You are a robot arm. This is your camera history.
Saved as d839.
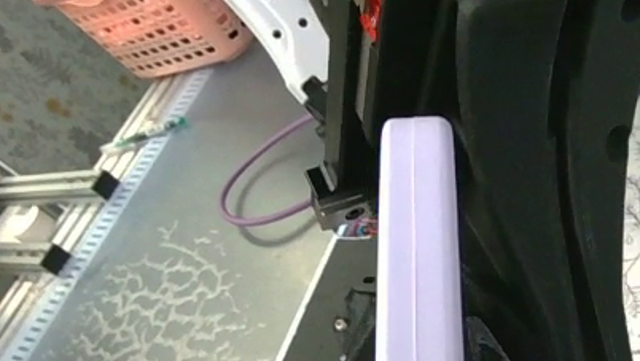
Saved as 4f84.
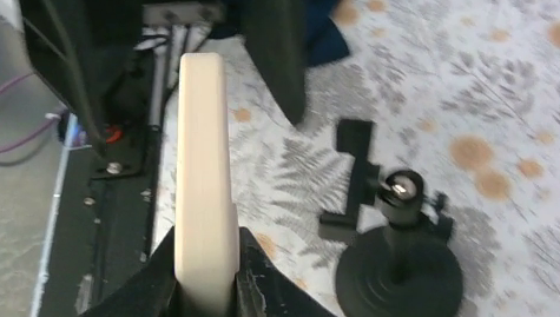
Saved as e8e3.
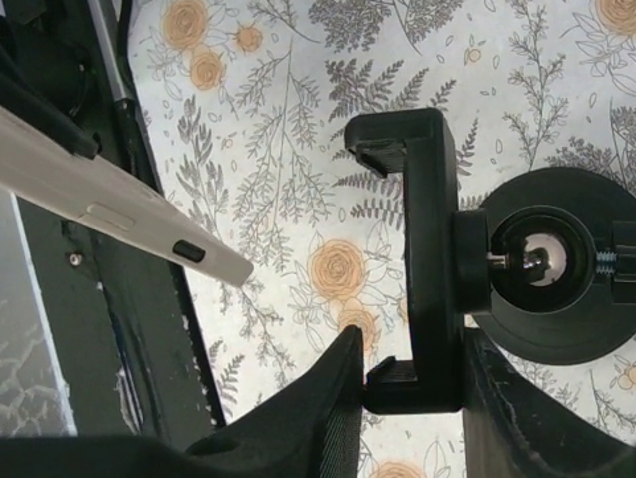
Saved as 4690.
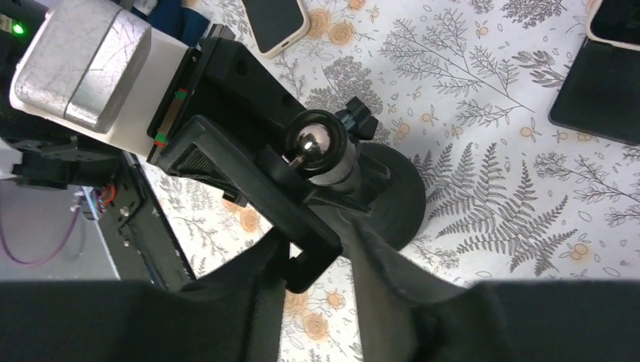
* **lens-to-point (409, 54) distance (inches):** 13.5
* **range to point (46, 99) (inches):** 4.0
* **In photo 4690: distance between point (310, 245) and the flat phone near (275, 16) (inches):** 15.2
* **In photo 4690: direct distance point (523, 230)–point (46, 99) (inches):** 12.7
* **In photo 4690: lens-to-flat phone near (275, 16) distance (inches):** 16.3
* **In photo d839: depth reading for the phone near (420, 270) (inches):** 3.8
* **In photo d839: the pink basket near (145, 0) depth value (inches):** 34.9
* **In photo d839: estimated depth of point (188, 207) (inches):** 30.0
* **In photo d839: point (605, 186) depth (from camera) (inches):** 6.0
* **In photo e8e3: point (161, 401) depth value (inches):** 17.0
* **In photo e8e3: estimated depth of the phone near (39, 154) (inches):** 5.7
